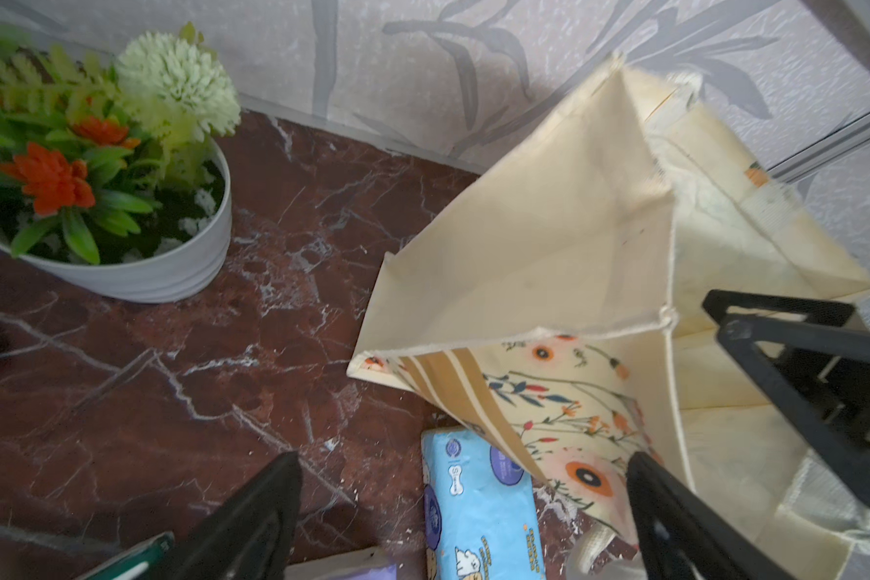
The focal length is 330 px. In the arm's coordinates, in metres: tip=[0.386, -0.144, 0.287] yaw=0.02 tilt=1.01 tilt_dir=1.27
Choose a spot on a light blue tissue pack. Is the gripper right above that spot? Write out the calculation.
Light blue tissue pack: at (483, 538)
Spot straight below the gripper: (336, 465)
Error right in the image ≈ 0.127 m
Error up in the image ≈ -0.055 m
Image right, in the arm's axes = (cos(yaw), sin(yaw)) = (cos(0.02), sin(0.02)) = (1.000, 0.020)
Image up, in the arm's axes = (-sin(yaw), cos(yaw)) = (-0.020, 1.000)
Move = error right × image right + error up × image up = 0.127 × (1.000, 0.020) + (-0.055) × (-0.020, 1.000) = (0.128, -0.052) m
New position = tip + move = (0.386, -0.144) + (0.128, -0.052) = (0.514, -0.196) m
Distance to move = √(0.128² + (-0.052)²) = 0.138 m
Lined up (within 0.02 m)? 0.138 ≥ 0.02, so no
